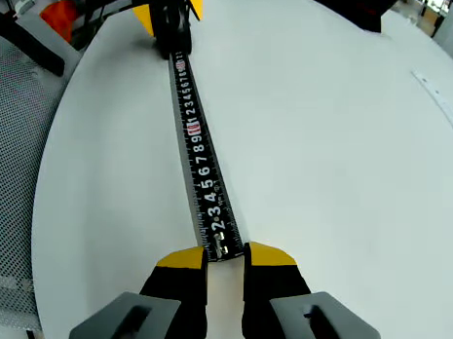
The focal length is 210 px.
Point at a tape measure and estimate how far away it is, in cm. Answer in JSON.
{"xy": [220, 237], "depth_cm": 11.7}
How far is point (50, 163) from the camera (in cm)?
16.6
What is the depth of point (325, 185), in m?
0.149
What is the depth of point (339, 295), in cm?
10.0
